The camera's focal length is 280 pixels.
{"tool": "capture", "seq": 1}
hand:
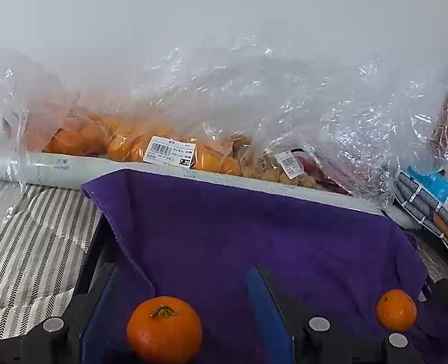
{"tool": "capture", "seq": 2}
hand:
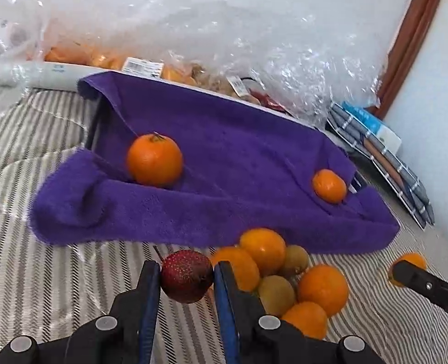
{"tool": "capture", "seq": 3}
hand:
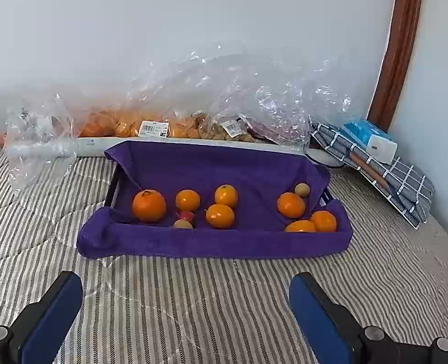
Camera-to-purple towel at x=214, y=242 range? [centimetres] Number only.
31.9

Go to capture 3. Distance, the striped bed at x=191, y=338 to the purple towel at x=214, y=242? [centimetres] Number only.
11.4

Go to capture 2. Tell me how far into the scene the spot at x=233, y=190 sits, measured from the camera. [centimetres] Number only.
25.7

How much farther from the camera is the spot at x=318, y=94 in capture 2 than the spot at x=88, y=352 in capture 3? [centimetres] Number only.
25.3

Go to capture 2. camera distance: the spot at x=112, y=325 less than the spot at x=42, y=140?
Yep.

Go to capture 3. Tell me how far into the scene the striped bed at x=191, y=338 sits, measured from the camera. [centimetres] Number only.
23.9

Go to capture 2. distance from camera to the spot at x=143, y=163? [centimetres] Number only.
19.7

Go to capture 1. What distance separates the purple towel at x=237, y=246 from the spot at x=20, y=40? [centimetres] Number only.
39.6

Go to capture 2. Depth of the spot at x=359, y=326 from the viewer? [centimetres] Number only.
19.0

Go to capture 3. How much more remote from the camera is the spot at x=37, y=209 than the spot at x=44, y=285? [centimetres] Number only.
9.2

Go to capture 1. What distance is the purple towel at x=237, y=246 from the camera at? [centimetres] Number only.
24.9

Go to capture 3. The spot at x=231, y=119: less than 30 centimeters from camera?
Nope.

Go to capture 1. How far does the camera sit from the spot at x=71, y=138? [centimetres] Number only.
29.3

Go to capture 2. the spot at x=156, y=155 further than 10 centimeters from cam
Yep.

